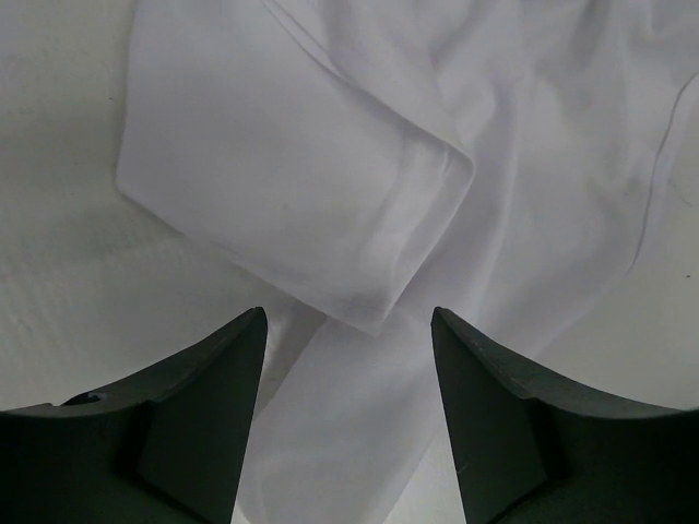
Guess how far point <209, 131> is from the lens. Roughly 17.5 centimetres.
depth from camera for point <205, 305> It's roughly 18.3 centimetres from the lens.
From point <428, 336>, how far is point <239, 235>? Approximately 10.6 centimetres.
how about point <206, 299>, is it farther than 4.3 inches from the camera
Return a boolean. True
